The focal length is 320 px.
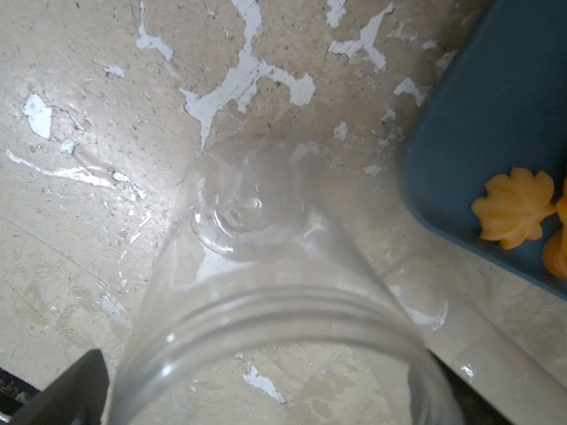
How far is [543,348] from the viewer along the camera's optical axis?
0.797 ft

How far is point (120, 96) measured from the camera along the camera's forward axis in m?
0.133

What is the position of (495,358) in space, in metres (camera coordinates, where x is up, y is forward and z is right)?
(-0.090, 0.238, 0.141)

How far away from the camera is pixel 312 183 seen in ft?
0.543

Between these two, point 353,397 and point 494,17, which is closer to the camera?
point 494,17

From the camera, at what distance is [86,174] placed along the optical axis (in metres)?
0.143

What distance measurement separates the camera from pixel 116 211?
15.3cm

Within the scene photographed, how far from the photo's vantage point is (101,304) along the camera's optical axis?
17.1cm

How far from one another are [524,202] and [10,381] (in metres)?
0.304

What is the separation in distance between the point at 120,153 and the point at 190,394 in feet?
0.481

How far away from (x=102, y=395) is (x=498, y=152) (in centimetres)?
19.8

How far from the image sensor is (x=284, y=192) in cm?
16.5

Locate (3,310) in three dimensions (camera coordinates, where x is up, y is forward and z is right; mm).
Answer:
(-48, 162, -149)

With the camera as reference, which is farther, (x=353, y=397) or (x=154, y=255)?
(x=353, y=397)

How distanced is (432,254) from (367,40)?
0.385 ft

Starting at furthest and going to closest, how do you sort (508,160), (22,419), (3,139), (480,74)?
1. (508,160)
2. (480,74)
3. (3,139)
4. (22,419)

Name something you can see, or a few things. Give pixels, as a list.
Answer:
- empty clear jar [270, 313]

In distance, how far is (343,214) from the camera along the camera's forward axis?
17.6cm
